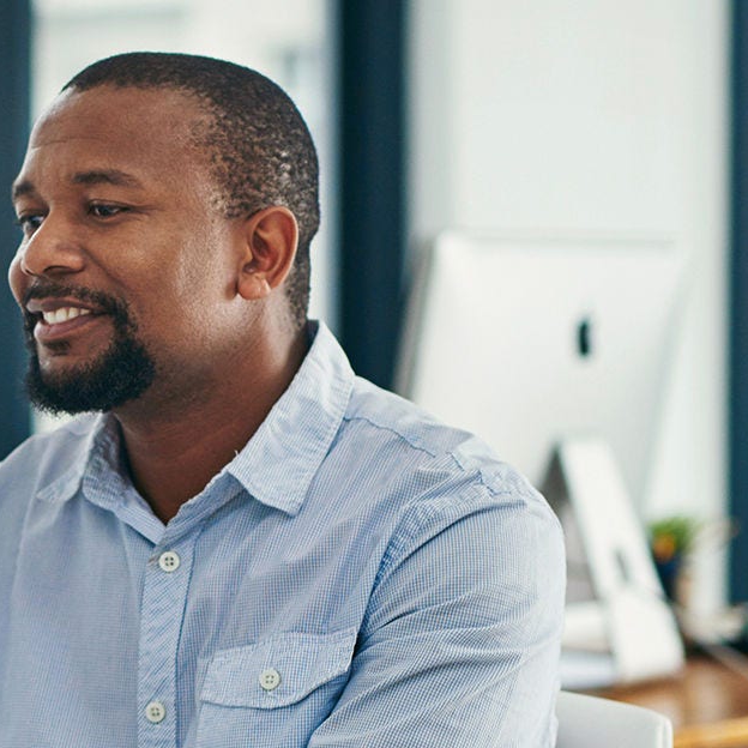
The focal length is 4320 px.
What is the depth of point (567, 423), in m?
3.422
